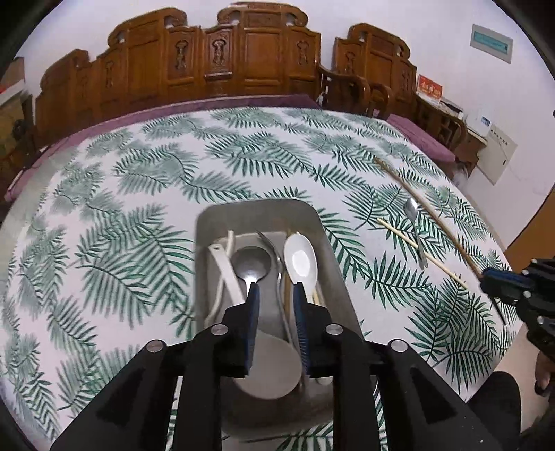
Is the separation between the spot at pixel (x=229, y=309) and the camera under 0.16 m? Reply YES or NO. YES
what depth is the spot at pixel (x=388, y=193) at 348 mm
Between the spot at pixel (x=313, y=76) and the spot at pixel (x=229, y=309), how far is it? 1370 mm
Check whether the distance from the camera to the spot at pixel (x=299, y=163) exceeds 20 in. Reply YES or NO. NO
